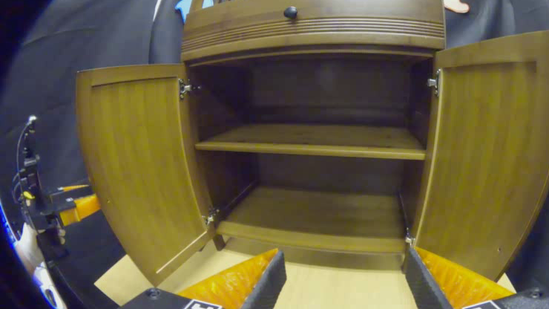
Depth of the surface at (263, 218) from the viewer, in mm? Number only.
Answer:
741
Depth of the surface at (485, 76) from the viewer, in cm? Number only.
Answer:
20.1
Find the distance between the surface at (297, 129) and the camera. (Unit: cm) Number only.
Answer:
69.2
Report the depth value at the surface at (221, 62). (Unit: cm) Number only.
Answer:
54.8
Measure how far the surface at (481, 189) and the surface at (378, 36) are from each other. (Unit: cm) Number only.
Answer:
35.3
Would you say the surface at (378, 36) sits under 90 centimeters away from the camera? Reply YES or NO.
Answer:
YES
